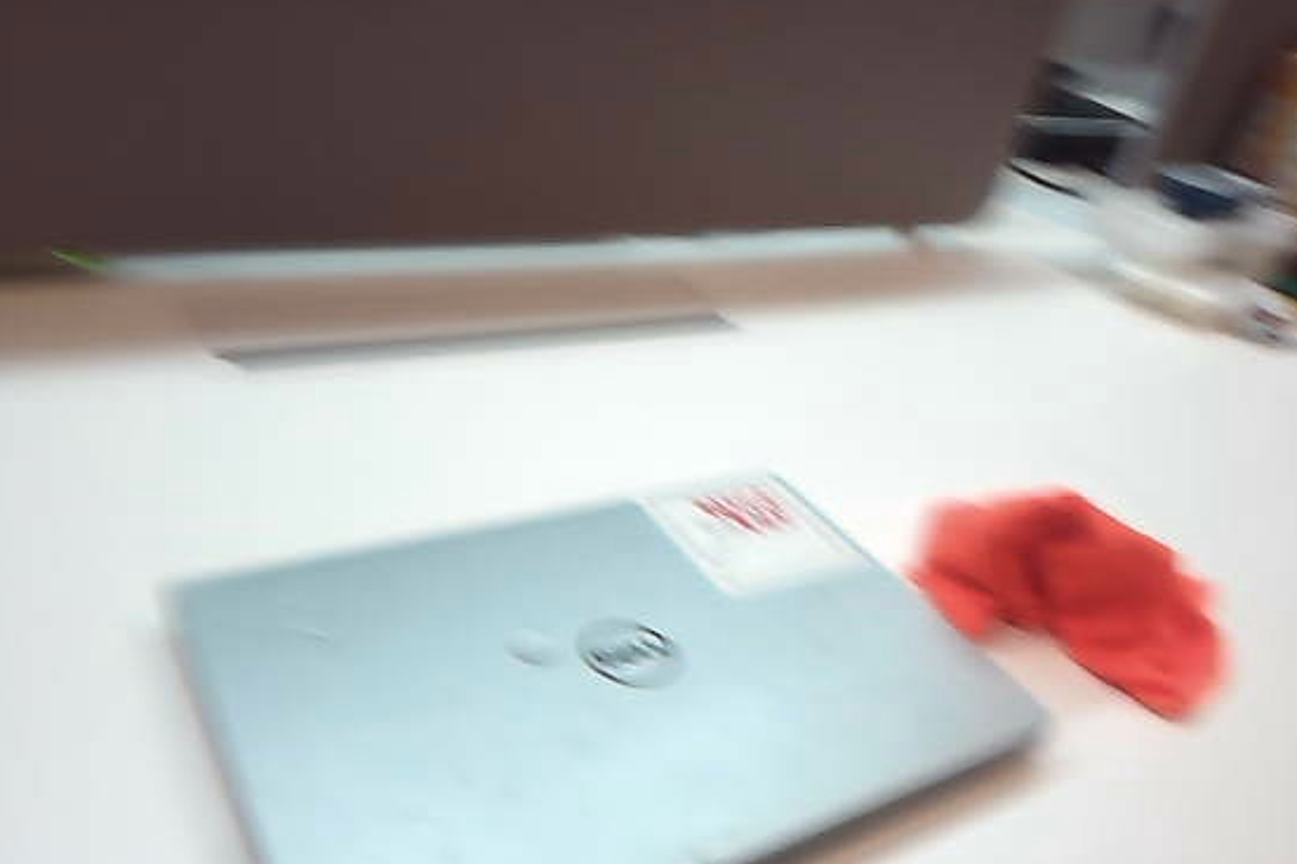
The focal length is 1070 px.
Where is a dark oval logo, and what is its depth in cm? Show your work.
Position in the image: (632, 655)
Opposite edges: (581, 637), (679, 669)
Apparent size = sqrt((679 - 581)^2 + (669 - 637)^2) = 103 px
True size ≈ 4.6 cm
Distance = focal length * true size / apparent size = 1070 * 4.6 / 103 = 47.8 cm
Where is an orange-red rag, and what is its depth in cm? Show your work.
Position in the image: (1039, 561)
Opposite edges: (928, 525), (1220, 644)
Apparent size = sqrt((1220 - 928)^2 + (644 - 525)^2) = 315 px
True size ≈ 16.8 cm
Distance = focal length * true size / apparent size = 1070 * 16.8 / 315 = 57.1 cm
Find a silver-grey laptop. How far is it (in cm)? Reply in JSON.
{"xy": [606, 705], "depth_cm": 44.0}
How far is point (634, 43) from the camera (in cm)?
81.3
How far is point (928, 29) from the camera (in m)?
0.95
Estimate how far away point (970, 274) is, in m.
1.07
